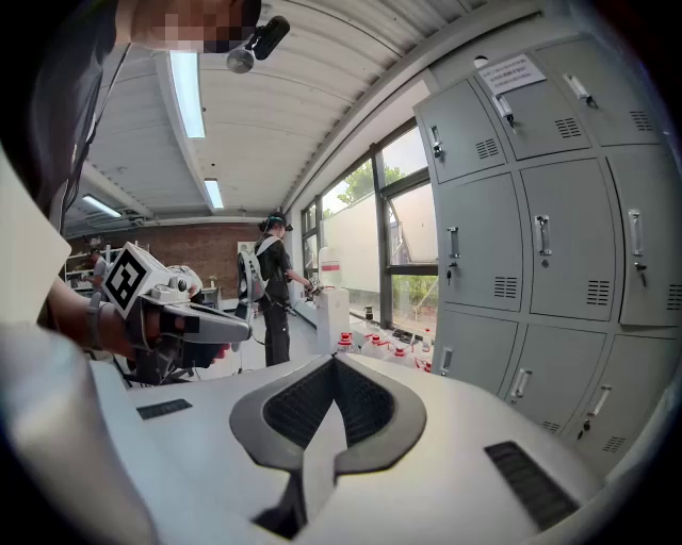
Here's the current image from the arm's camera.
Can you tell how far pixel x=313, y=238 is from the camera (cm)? That's 350.1 centimeters.
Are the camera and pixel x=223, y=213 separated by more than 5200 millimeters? no
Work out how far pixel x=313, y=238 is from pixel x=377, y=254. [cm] Straight line: 197.3 centimeters.
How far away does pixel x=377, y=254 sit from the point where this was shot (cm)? Somewhere near 190.3 centimeters.
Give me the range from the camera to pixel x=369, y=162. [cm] About 184.0 centimeters.
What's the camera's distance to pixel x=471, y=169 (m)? The camera is 0.394 meters from pixel x=471, y=169.
